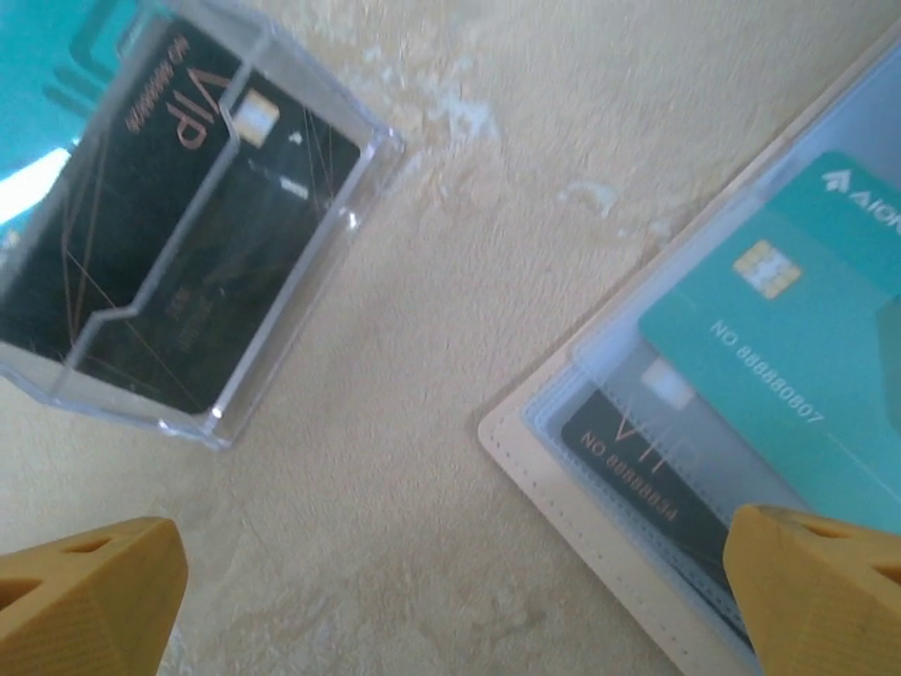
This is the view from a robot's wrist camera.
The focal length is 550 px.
1. From the wrist camera's point of view, how high or low is the black VIP card near (x=189, y=242) relative to the gripper's aim in mm?
Jog 32 millimetres up.
2. From the wrist camera's point of view, how high or low is the teal card near (x=789, y=354) relative to the gripper's aim in mm?
Jog 18 millimetres up.
3. Along the direction of approach, how far does the dark VIP card near (x=634, y=466) lie ahead of the tips in mm?
Approx. 29 millimetres.
4. Looking at the image, is the teal card near (x=789, y=354) situated on the gripper's left or right?
For the teal card near (x=789, y=354), it's right.
